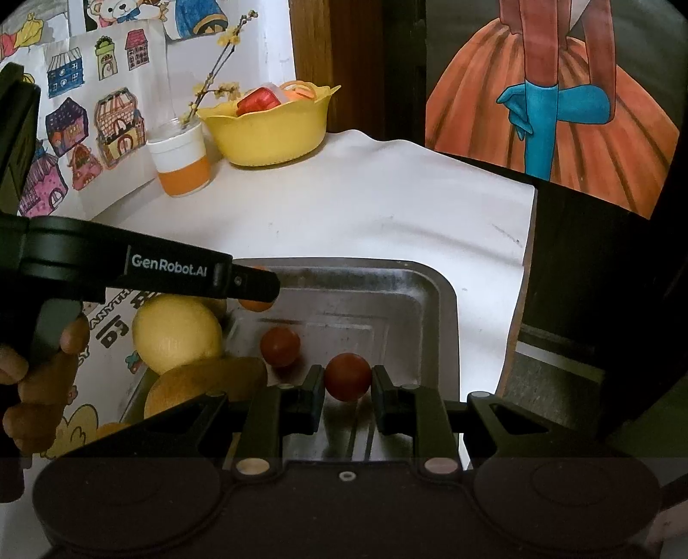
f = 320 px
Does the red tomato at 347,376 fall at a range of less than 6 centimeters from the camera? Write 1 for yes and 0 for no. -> 0
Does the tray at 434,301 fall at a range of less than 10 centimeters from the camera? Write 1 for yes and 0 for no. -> 0
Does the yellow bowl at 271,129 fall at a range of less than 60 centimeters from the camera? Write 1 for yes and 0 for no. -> 1
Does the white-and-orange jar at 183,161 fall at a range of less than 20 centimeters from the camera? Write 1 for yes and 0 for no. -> 0
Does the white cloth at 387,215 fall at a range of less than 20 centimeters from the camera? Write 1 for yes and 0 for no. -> 0
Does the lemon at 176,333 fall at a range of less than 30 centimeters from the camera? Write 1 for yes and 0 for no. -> 1
